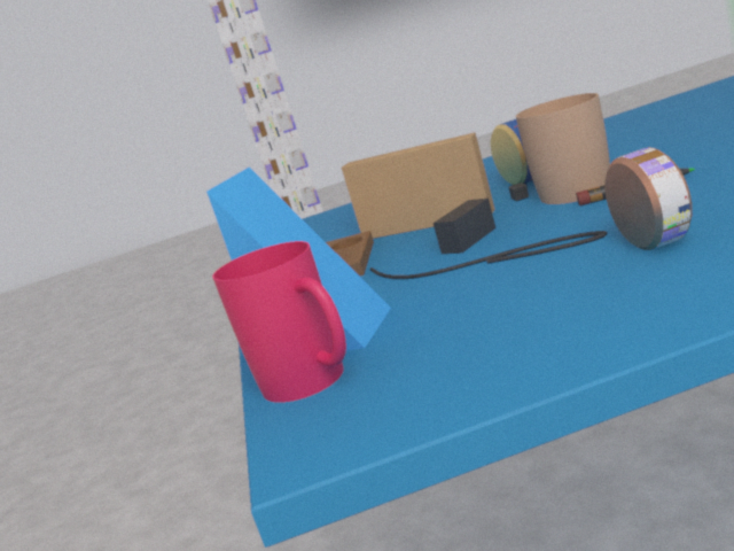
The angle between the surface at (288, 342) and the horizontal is 87°.
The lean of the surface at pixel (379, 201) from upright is 0°.
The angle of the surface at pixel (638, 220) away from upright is 0°.
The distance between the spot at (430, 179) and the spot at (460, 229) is 13.5 centimetres.
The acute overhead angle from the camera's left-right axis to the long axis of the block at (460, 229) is 51°.
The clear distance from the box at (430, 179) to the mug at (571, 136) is 5.0 centimetres.
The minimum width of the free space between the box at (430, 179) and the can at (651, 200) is 22.9 centimetres.
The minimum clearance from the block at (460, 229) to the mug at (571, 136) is 7.5 centimetres.
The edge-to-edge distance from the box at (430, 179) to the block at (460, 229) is 4.6 centimetres.
